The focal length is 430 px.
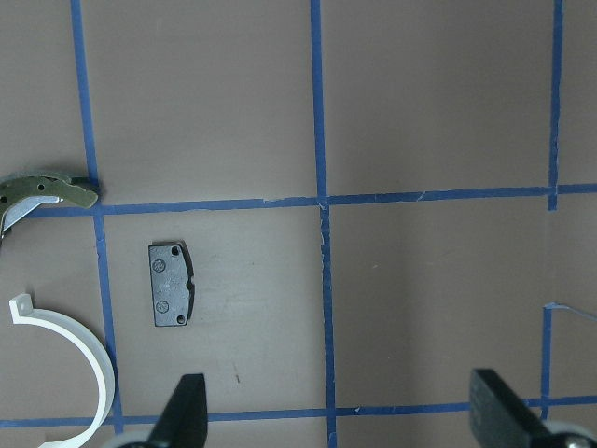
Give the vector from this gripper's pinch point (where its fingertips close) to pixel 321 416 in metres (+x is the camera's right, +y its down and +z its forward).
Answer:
(0.011, 0.159, 0.330)

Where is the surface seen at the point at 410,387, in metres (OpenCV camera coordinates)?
(0.123, 0.182, 0.486)

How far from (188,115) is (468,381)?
420 millimetres

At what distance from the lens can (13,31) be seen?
43.6 centimetres

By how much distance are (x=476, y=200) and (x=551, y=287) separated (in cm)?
13.0

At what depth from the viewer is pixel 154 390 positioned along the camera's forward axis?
1.595 feet

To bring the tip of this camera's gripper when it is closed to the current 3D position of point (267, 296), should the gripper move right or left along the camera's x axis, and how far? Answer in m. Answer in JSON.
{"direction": "left", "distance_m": 0.049}

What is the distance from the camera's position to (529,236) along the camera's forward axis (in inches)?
18.23

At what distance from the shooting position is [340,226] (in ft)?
1.515

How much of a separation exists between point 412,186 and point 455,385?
0.229 meters

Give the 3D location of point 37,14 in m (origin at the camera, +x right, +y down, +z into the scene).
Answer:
(-0.265, -0.213, 0.434)

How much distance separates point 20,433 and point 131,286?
222mm

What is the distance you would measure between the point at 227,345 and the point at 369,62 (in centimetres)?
33.8

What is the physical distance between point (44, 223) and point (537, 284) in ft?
1.757

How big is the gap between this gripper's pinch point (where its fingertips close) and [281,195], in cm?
31.2

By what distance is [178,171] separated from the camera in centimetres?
45.4

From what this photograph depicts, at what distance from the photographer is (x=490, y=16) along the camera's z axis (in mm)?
433

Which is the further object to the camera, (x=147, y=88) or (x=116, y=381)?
(x=116, y=381)

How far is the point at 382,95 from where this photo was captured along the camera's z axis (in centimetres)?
44.4

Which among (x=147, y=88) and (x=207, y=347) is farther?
(x=207, y=347)

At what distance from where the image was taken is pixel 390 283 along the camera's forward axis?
0.470m

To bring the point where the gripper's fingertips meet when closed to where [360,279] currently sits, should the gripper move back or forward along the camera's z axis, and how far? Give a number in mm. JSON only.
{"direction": "forward", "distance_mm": 309}

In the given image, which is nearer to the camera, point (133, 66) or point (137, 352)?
point (133, 66)

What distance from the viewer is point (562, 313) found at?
1.555ft

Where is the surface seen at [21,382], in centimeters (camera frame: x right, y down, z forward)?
(-31.4, 17.6, 48.4)
